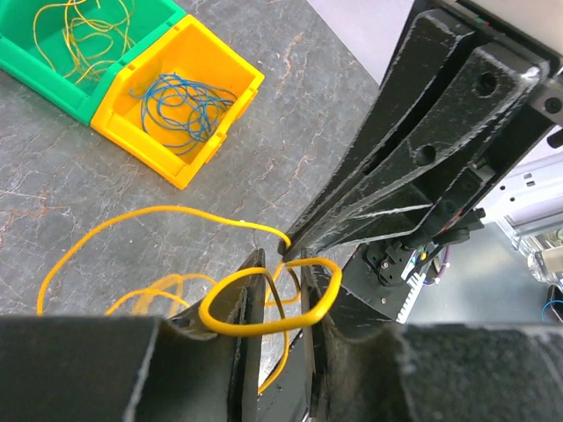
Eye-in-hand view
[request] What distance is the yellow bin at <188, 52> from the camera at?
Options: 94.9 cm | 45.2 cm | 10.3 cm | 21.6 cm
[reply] 45.2 cm
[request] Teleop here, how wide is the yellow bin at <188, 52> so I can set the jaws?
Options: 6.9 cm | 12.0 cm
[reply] 12.0 cm
